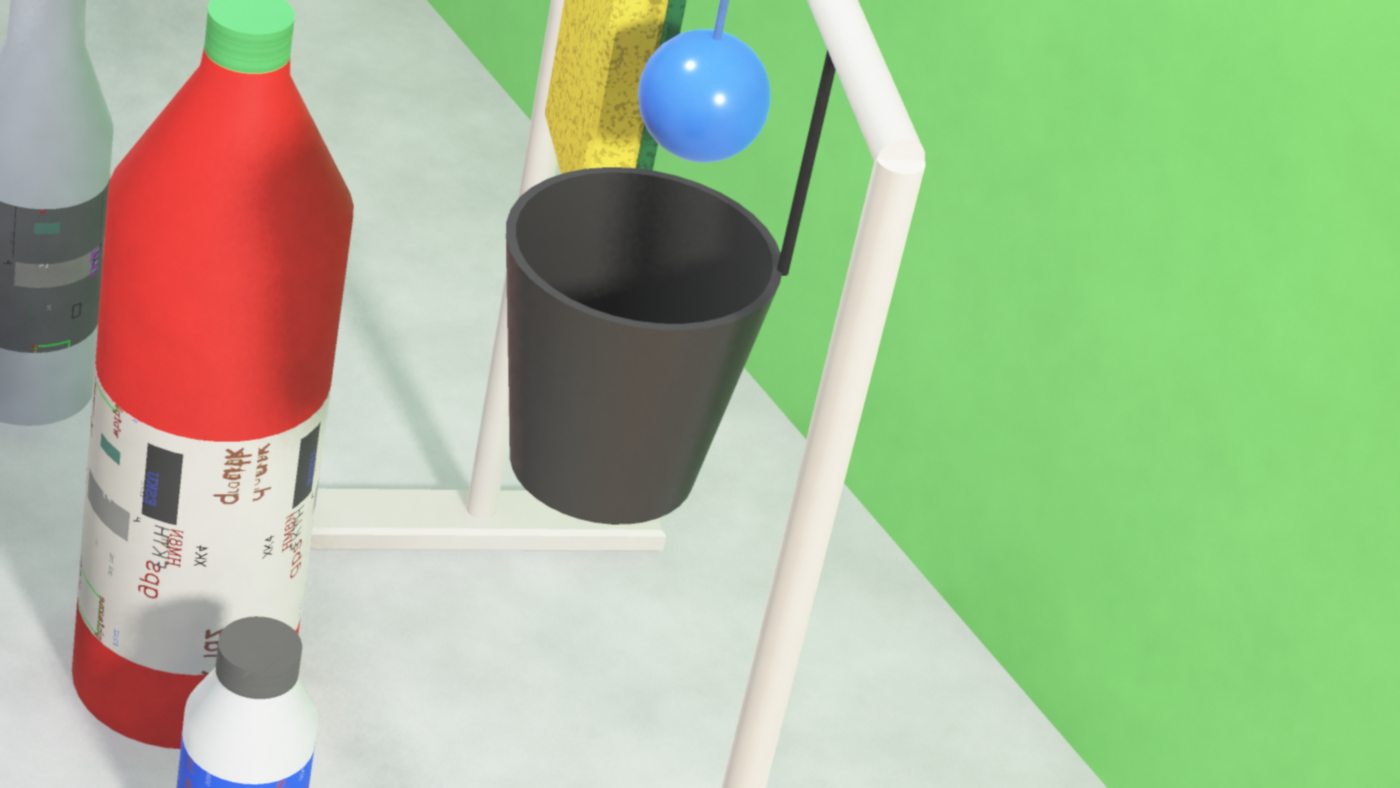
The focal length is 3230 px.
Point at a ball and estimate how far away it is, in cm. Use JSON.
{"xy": [704, 96], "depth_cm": 102.1}
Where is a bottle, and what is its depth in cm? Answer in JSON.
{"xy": [208, 376], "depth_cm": 115.6}
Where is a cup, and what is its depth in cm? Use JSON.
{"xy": [619, 380], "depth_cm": 93.4}
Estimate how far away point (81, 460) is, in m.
1.394
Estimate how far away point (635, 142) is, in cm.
110.3
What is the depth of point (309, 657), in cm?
132.0
